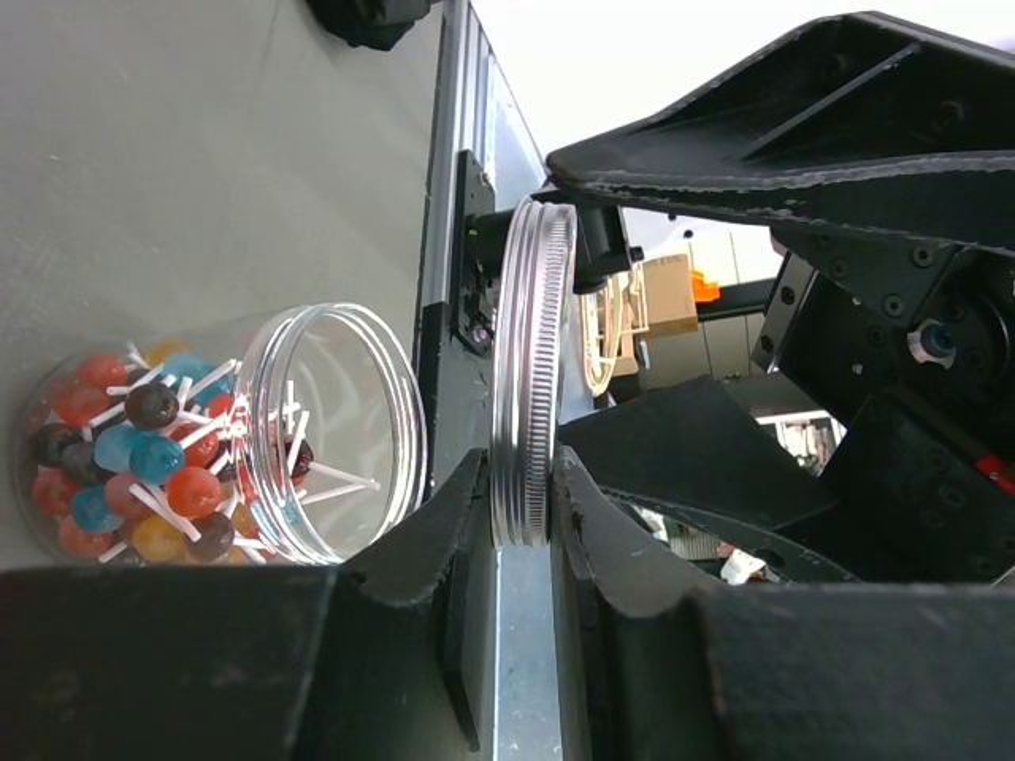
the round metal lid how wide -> 12 millimetres
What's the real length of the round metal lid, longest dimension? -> 73 millimetres
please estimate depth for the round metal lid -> 120 millimetres
